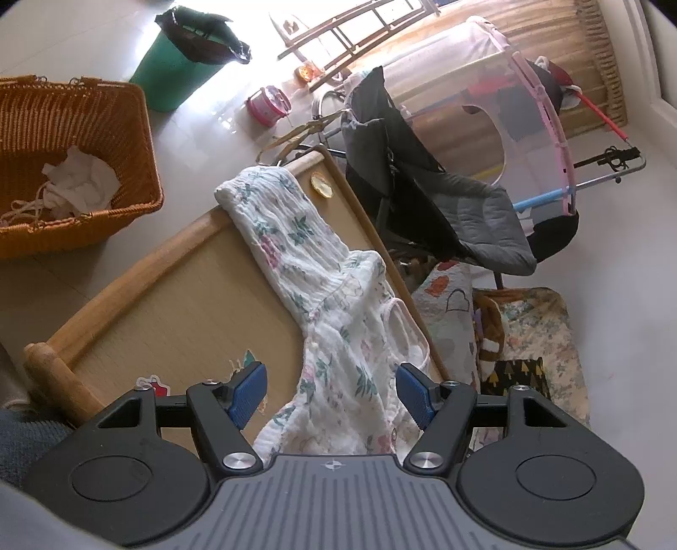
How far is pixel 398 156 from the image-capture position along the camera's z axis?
3.537ft

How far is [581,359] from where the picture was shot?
1347 millimetres

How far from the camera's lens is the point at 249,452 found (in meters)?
0.061

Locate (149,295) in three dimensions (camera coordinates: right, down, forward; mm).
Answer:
(-100, 1, 151)

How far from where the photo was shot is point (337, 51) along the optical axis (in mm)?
1514

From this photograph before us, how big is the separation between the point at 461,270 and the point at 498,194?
357 mm

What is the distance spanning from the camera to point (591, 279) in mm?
1471

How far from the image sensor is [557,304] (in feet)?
4.575

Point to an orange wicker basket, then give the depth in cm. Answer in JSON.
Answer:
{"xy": [76, 169], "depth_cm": 44.5}

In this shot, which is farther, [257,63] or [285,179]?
[257,63]

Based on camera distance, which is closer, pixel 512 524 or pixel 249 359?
pixel 512 524

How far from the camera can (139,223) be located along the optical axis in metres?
0.589

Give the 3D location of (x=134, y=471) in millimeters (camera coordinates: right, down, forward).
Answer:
(-40, 36, 47)

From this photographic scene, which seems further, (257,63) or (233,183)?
(257,63)

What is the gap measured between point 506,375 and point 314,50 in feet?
6.715

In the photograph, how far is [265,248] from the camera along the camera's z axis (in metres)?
0.227

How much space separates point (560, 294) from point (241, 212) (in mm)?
1950

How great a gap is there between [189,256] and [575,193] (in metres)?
1.564

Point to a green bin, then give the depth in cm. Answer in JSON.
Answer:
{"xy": [177, 63], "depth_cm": 53.6}
